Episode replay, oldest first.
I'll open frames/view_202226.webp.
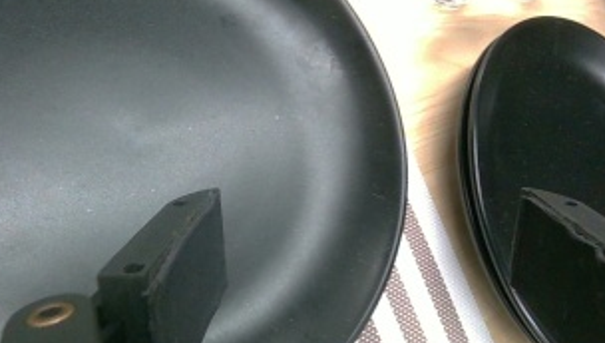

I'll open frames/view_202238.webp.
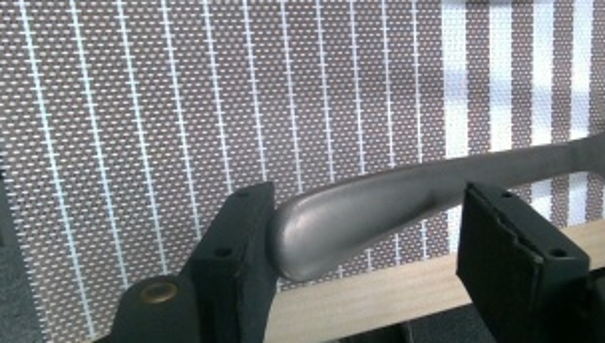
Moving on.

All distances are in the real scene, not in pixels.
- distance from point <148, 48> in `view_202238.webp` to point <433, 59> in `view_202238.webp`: 10.4 cm
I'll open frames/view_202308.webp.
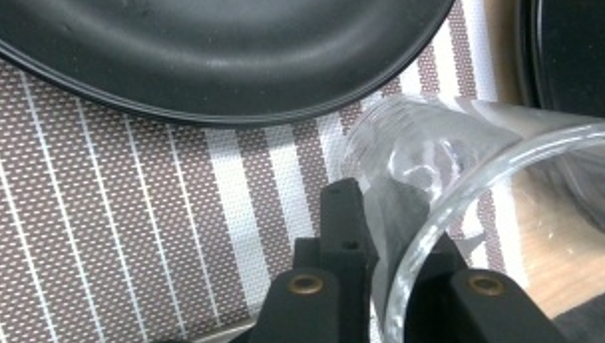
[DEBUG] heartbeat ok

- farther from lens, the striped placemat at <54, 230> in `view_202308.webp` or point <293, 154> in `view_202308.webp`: point <293, 154> in `view_202308.webp`
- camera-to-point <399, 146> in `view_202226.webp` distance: 18.3 cm
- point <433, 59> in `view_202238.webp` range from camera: 16.9 cm
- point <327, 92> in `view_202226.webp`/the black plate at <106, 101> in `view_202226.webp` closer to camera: the black plate at <106, 101> in `view_202226.webp`
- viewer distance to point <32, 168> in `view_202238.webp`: 13.6 cm
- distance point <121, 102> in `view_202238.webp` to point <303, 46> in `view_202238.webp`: 6.3 cm
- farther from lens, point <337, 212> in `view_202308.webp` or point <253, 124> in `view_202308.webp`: point <253, 124> in `view_202308.webp`
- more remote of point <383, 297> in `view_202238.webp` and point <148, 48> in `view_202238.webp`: point <383, 297> in `view_202238.webp`
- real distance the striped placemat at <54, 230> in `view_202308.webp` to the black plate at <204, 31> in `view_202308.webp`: 8.2 cm
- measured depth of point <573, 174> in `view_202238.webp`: 19.9 cm
